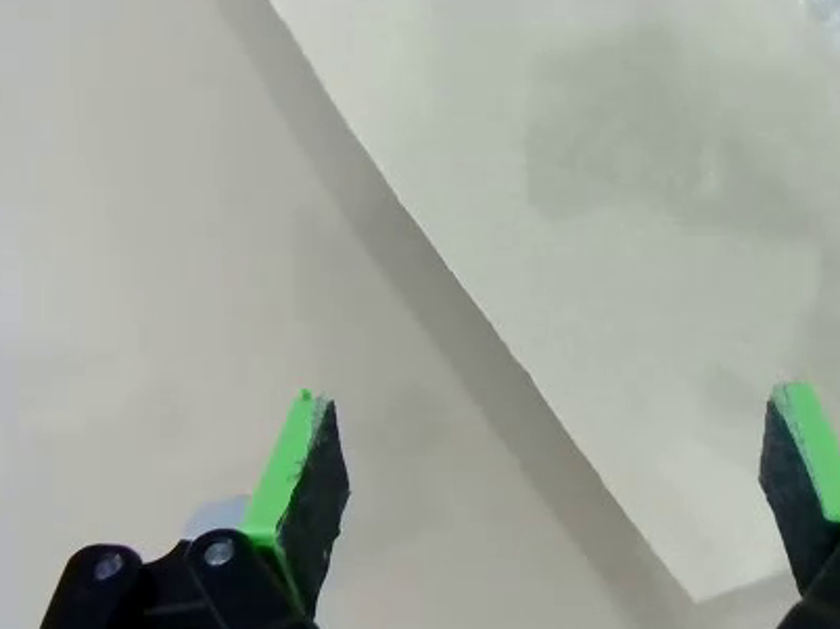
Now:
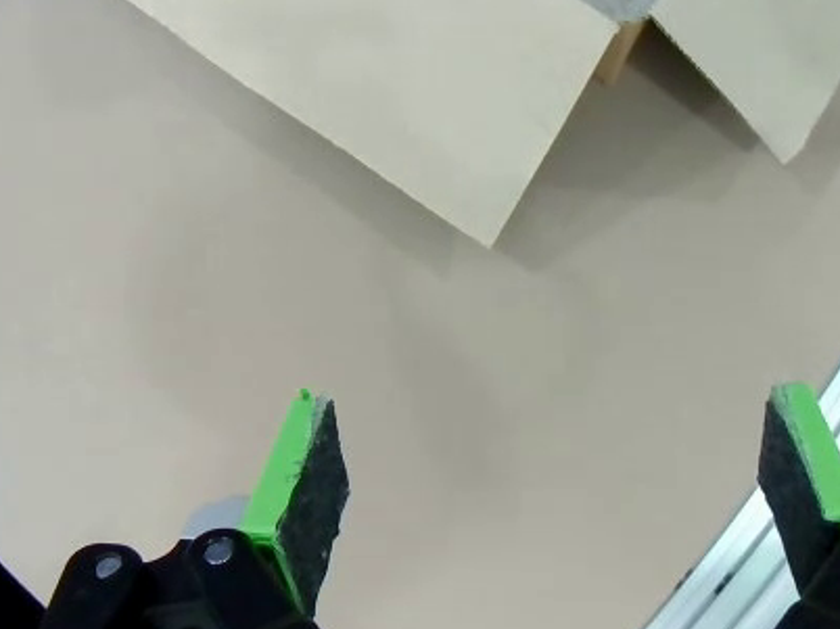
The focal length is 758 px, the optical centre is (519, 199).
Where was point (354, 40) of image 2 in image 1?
[603, 220]
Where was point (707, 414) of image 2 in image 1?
out of view
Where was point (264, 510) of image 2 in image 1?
on the gripper
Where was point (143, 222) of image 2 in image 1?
[179, 310]
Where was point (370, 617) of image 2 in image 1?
out of view
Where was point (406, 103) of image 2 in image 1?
[655, 361]
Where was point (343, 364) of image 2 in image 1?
[406, 624]
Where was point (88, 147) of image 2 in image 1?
[136, 164]
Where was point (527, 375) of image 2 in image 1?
out of view
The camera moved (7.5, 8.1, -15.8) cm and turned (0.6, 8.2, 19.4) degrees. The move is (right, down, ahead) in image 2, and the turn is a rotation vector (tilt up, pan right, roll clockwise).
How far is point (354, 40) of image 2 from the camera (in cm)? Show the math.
In image 1: (603, 220)
Lens distortion: small
Corrected for the turn = (603, 220) rotated by (-0.6, -8.2, -19.4) degrees = (500, 217)
Parallax in y = 217 - 40 = 177 px
Pixels from centre = 217 - 199 = 18 px
Depth = (focal length · move down - pixels from centre · move ahead) / parallax = (758 · 8.1 - 18 · (-15.8)) / 177 = (6139.8 - (-284.4)) / 177 = 6424.2 / 177 = 36.3 cm
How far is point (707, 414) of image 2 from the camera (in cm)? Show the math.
In image 1: out of view, so can't triangulate
Depth by eye ≈ 39.3 cm
